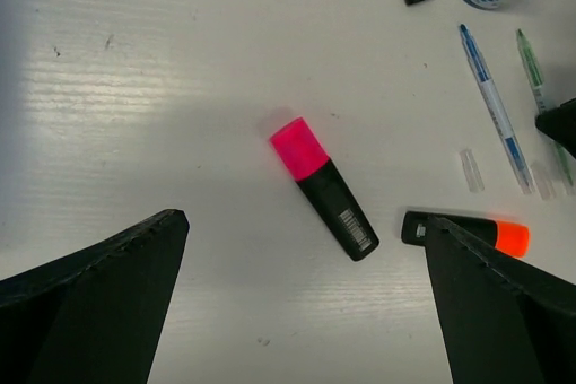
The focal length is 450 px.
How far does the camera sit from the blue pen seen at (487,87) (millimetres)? 328 mm
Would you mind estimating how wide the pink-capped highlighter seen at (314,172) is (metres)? 0.026 m
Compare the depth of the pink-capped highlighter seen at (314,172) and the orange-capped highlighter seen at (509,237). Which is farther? the orange-capped highlighter
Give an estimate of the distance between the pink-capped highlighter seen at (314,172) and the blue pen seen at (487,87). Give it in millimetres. 150 mm
